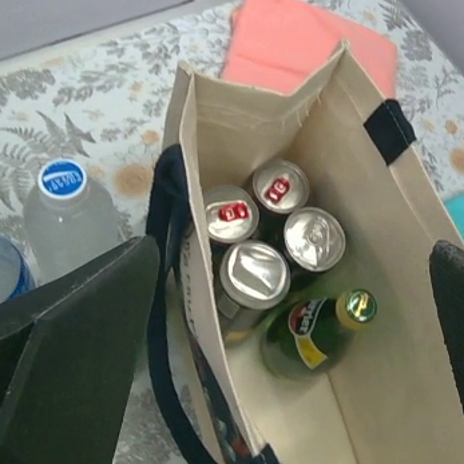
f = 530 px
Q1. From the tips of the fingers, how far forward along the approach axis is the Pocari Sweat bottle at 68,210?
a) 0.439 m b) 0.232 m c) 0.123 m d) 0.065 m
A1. c

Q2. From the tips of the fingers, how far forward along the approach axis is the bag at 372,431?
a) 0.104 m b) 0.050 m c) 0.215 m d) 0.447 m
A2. b

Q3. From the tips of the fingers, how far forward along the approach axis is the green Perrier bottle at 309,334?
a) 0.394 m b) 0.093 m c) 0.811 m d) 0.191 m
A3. b

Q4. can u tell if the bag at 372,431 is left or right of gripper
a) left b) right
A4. b

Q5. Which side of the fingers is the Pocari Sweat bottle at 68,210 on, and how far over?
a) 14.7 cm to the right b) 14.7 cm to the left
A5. b

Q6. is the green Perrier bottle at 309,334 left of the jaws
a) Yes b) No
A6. b

